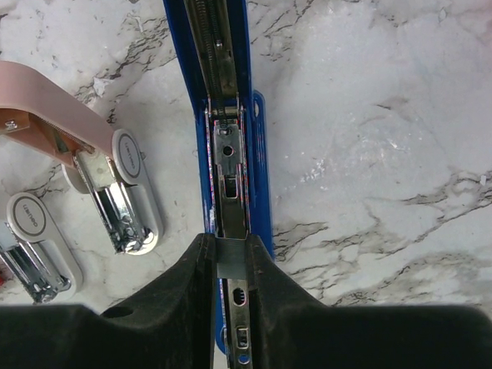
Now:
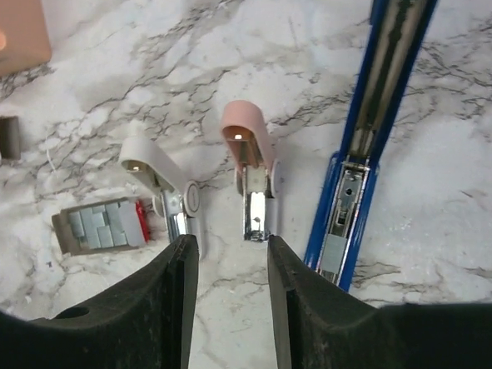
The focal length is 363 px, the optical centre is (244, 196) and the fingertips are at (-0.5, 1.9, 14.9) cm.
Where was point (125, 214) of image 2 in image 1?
out of view
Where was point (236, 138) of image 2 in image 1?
[11, 128]
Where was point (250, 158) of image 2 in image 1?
[69, 144]
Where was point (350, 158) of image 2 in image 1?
[213, 103]
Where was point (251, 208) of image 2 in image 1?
[114, 206]
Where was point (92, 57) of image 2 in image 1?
out of view
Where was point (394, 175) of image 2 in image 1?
[286, 106]
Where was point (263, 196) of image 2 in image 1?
[120, 186]
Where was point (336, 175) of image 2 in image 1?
[202, 132]
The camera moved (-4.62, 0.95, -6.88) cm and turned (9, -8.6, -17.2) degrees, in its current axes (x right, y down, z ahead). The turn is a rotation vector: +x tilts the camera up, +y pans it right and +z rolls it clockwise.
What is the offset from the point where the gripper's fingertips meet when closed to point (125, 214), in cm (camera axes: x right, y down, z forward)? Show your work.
In image 1: out of view, so can't triangulate
Depth ≈ 27.2 cm
Right of the camera = (x - centre x) × depth / focal length = (125 - 244) × 27.2 / 363 = -8.9 cm
Down from the camera = (y - centre y) × depth / focal length = (214 - 196) × 27.2 / 363 = 1.3 cm
Offset = (right, down, depth) - fingertips = (-8.9, 1.3, 27.2) - (-0.5, 1.9, 14.9) = (-8.4, -0.6, 12.3) cm
Between the fingers? no
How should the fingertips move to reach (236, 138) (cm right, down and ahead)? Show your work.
In image 1: (11, 128)
Lens distortion: small
Corrected for the turn = (11, 128) rotated by (-9, 8.6, 17.2) degrees = (105, 137)
Disparity in x = 105 - 236 = -131 px
Pixels from centre = 105 - 244 = -139 px
Depth = (focal length × move right - pixels from centre × move ahead) / disparity = (363 × (-4.62) - (-139) × (-6.88)) / (-131) = (-1677.06 - 956.32) / (-131) = -2633.38 / (-131) = 20.1 cm
Right of the camera = (x - centre x) × depth / focal length = (236 - 244) × 20.1 / 363 = -0.4 cm
Down from the camera = (y - centre y) × depth / focal length = (138 - 196) × 20.1 / 363 = -3.2 cm
Offset = (right, down, depth) - fingertips = (-0.4, -3.2, 20.1) - (-0.5, 1.9, 14.9) = (0.1, -5.1, 5.2) cm
Between the fingers? no
